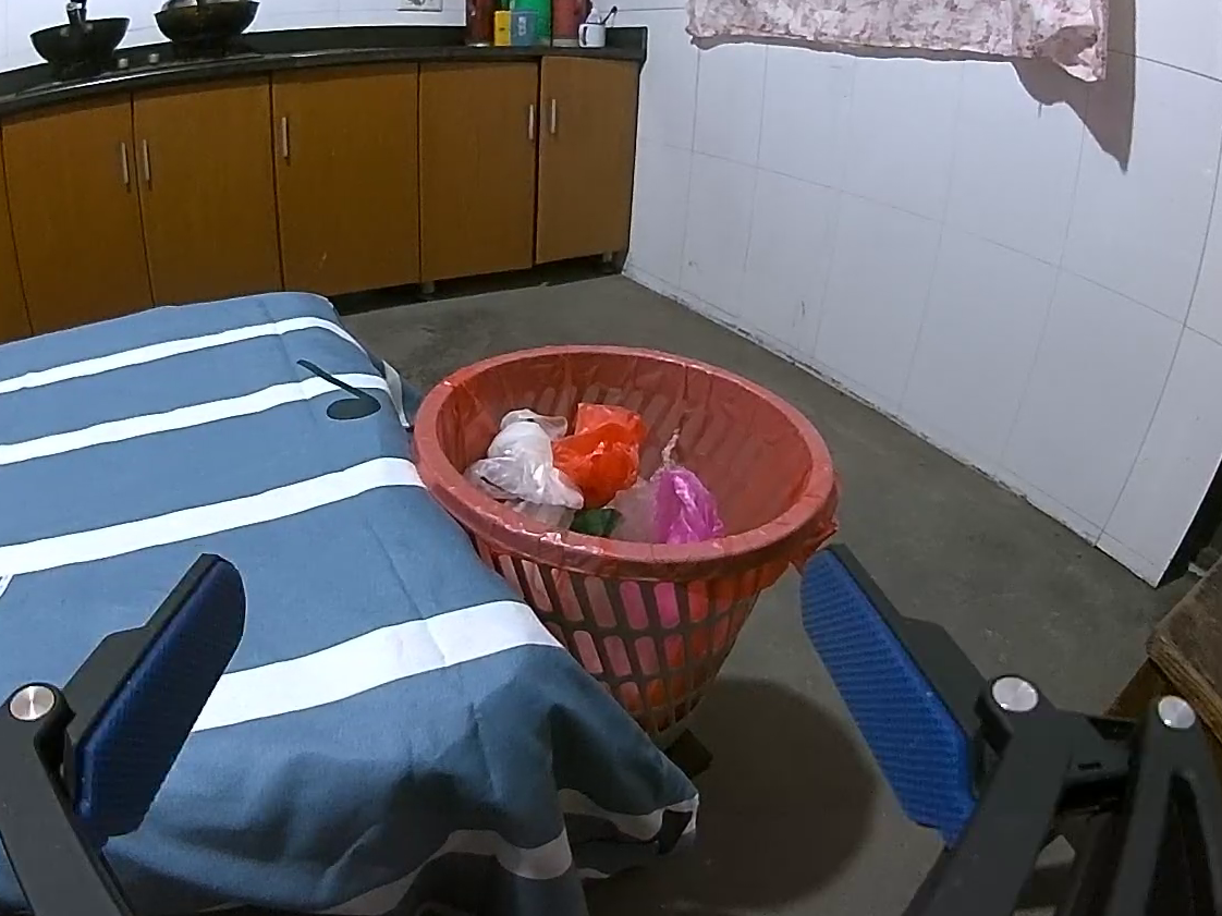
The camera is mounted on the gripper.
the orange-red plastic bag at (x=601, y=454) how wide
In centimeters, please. 6.2 cm
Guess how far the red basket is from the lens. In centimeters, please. 36.3 cm
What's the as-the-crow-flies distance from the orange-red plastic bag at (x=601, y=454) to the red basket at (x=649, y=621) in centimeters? 13.8 cm
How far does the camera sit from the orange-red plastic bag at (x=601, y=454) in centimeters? 47.1 cm
